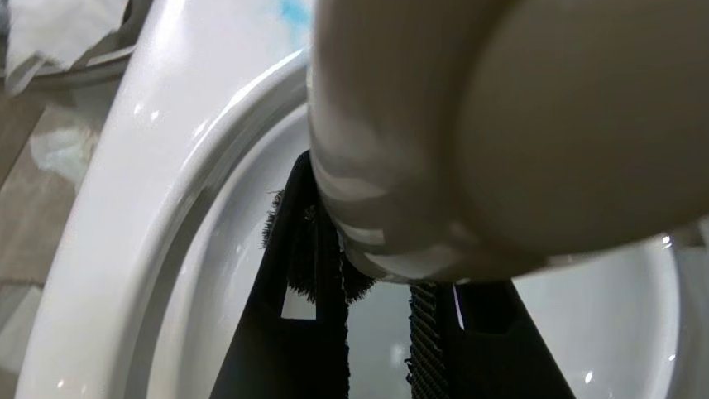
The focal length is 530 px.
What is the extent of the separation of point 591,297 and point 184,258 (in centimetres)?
25.9

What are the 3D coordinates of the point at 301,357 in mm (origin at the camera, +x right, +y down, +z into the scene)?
(-8, 23, 80)

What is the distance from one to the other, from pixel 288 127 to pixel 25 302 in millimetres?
516

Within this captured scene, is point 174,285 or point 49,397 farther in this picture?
point 174,285

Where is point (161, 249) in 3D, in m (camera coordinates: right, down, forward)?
(-0.099, 0.025, 0.270)

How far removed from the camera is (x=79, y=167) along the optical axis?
0.68 meters

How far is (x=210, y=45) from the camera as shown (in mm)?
259

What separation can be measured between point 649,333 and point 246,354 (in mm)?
311

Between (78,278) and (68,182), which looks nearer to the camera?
(78,278)

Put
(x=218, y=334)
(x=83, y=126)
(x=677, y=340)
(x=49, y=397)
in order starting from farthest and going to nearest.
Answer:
(x=83, y=126) > (x=218, y=334) > (x=677, y=340) > (x=49, y=397)

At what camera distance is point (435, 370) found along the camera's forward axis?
86 millimetres

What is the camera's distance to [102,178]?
0.834ft

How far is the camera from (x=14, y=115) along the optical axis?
63.5 centimetres

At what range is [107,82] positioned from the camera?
0.41 meters

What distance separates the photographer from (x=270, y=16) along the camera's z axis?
25.9cm

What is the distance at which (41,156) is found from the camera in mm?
685

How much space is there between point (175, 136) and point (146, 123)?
16 mm

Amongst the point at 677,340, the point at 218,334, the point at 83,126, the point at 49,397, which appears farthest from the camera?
the point at 83,126

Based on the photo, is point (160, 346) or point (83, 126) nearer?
point (160, 346)

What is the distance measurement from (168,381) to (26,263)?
0.48 m

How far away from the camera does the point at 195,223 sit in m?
0.31

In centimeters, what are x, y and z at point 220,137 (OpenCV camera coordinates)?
(-6.7, -3.1, 26.4)

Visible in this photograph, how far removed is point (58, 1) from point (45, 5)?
0.42 inches
